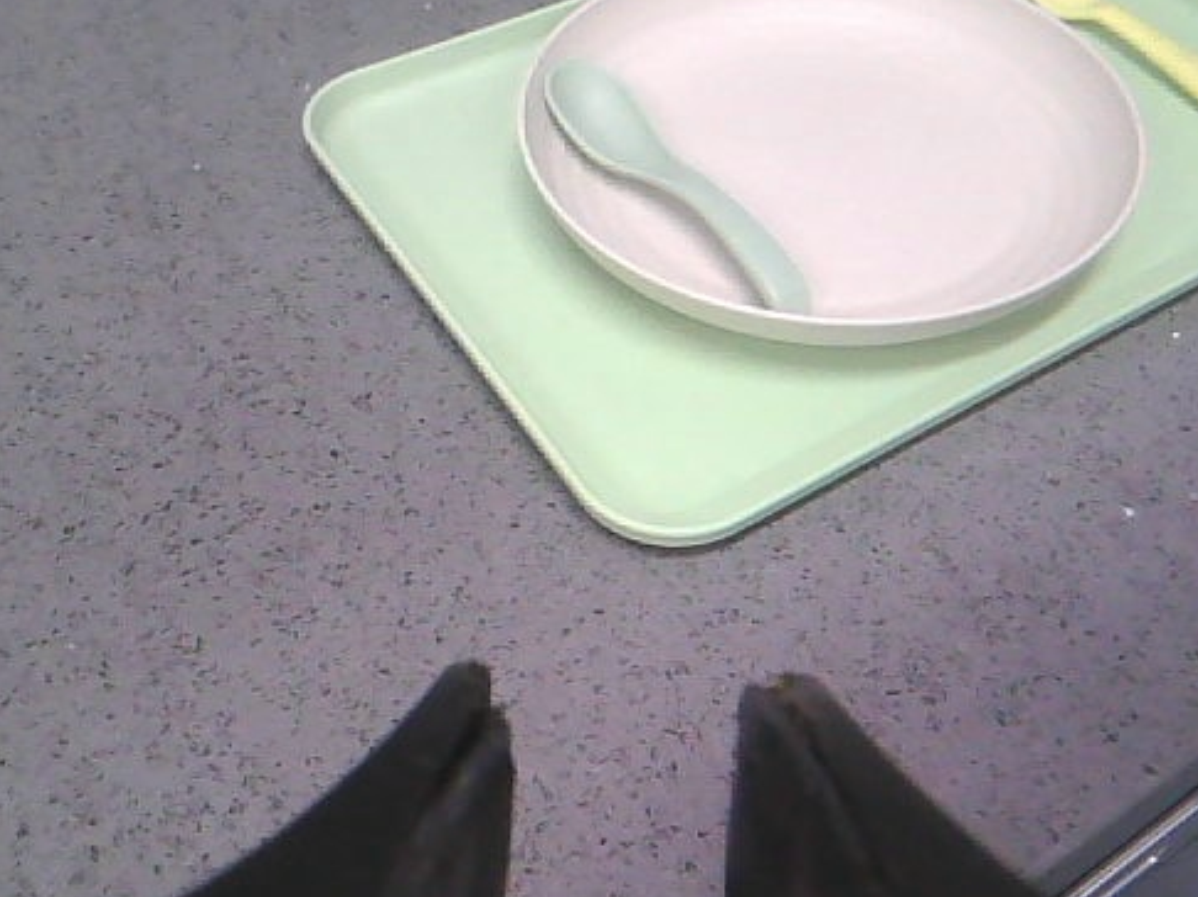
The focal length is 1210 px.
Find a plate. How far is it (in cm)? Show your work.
Pixel: (928, 136)
Endpoints: (521, 146), (1142, 146)
Apparent size = 1142 - 521 = 621 px
True size ~ 21.9 cm
Distance = focal length * true size / apparent size = 1210 * 21.9 / 621 = 42.7 cm
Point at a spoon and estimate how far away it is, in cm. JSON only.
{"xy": [592, 104], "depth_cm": 45.8}
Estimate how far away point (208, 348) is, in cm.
40.6
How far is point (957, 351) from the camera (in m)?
0.40
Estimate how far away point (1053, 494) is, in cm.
37.0
